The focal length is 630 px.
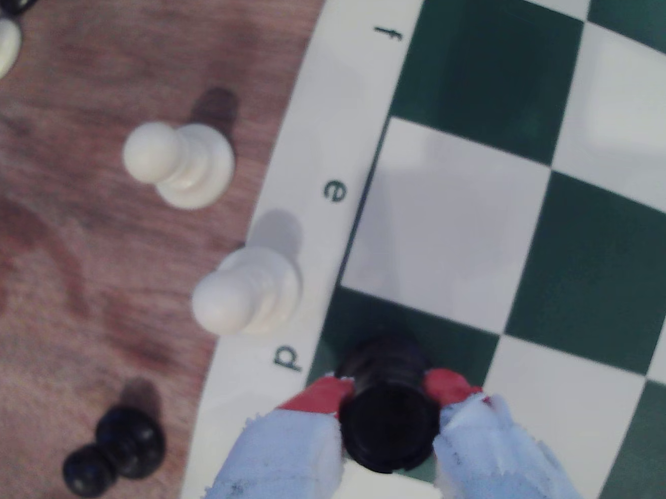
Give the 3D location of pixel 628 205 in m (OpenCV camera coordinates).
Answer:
(0.065, -0.010, 0.124)

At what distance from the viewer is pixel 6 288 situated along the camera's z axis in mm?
144

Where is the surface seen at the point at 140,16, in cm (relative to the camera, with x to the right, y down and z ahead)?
(-4.9, -5.9, 13.9)

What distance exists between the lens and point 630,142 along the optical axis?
0.407 feet

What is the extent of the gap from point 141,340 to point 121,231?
26 mm

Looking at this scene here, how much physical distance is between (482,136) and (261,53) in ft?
0.174

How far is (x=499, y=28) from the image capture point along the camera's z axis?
0.419 feet

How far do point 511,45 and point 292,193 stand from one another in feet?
0.193

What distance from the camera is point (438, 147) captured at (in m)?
0.130

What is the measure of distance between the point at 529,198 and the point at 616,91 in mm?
34

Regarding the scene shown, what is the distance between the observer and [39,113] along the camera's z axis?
0.143 metres

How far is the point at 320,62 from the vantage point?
133 mm

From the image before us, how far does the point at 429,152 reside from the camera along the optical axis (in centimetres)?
13.0

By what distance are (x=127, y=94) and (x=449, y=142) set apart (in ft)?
0.252

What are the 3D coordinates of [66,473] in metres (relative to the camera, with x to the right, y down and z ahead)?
(-0.057, 0.047, 0.111)

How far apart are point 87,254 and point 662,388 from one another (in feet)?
0.460

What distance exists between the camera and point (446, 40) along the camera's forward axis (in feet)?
0.424

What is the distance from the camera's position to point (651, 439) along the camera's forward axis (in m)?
0.123
